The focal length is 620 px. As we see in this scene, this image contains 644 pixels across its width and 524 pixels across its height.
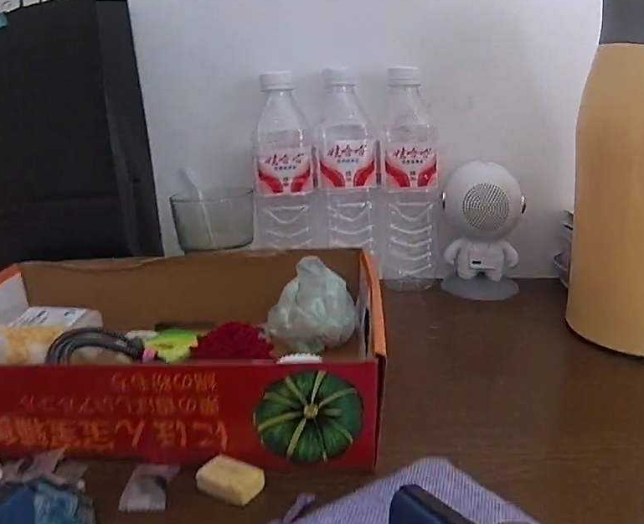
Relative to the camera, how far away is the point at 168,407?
325mm

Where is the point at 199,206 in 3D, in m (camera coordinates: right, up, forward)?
(-0.118, 0.055, 0.602)

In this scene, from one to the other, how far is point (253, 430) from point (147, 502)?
0.228 ft

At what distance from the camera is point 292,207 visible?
2.011 ft

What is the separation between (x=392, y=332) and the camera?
53.0 centimetres

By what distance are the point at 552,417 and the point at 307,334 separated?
19.3 cm

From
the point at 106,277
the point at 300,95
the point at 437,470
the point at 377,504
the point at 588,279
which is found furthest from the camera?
the point at 300,95

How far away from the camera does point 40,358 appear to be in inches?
15.01

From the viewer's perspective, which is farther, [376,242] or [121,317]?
[376,242]

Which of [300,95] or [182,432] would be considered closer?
[182,432]

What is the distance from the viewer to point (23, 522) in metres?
0.101

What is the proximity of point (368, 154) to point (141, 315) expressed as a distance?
0.264 meters

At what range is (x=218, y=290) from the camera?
1.770 ft

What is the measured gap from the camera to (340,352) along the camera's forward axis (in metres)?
0.481

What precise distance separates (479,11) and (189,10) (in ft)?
0.988

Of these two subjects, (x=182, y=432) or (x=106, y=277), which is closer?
(x=182, y=432)

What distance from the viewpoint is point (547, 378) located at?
17.22 inches

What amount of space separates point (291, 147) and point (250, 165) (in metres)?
0.073

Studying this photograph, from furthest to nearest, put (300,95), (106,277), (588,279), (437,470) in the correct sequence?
(300,95)
(106,277)
(588,279)
(437,470)

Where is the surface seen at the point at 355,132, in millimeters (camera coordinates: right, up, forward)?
(35, 126, 600)

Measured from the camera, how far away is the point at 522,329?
531 millimetres

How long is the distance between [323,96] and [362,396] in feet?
1.231

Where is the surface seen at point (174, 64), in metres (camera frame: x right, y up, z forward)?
(-0.149, 0.213, 0.626)
